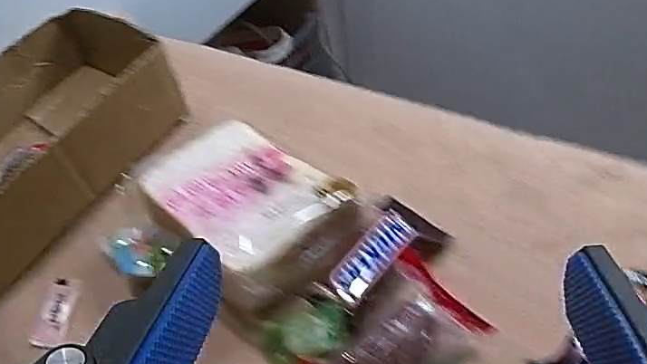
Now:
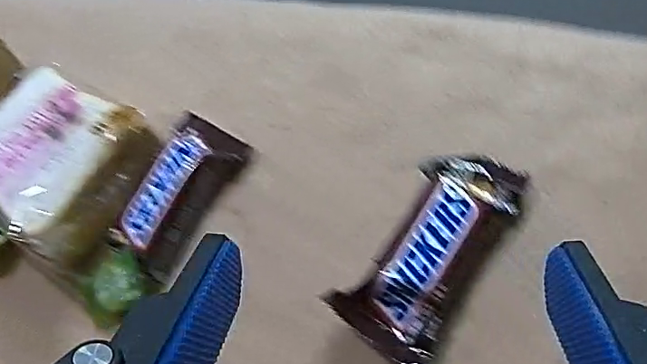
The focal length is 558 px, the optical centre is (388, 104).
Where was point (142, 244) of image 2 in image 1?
[352, 301]
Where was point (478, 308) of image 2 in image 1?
out of view
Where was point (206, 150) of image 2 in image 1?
[414, 232]
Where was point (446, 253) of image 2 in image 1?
hidden
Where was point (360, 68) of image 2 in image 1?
[545, 189]
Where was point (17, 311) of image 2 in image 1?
hidden
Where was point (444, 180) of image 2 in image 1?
hidden
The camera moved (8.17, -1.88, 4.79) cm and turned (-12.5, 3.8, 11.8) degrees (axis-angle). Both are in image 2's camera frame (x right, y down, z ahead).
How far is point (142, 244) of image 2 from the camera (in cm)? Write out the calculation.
Match in image 1: (352, 301)
Lens distortion: too large to triangulate
Depth by eye ≈ 21.1 cm
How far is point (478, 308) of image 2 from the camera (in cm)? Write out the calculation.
Match in image 1: out of view, so can't triangulate
Depth by eye ≈ 18.8 cm
